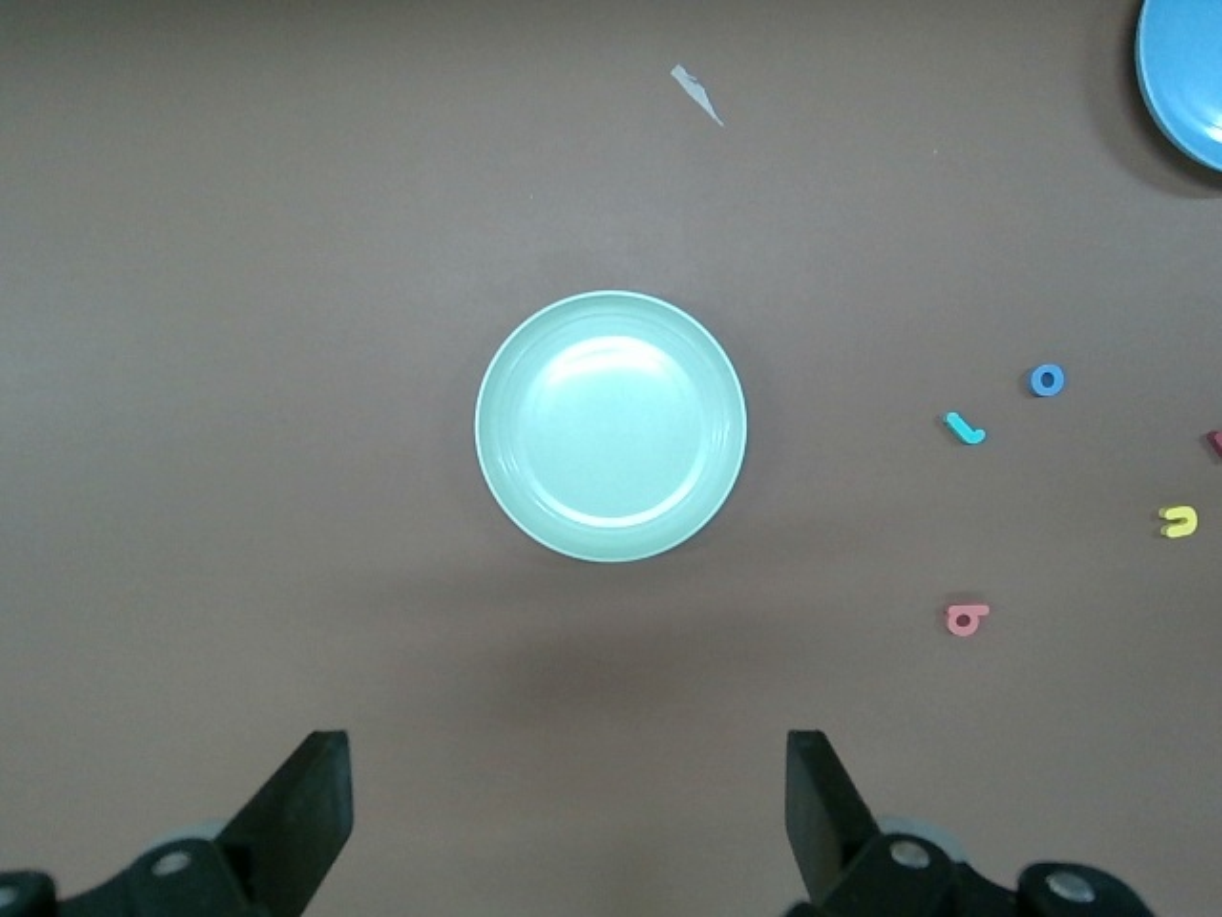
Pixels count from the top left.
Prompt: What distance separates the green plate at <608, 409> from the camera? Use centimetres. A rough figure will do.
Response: Roughly 56 cm.

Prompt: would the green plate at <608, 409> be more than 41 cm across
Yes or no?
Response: No.

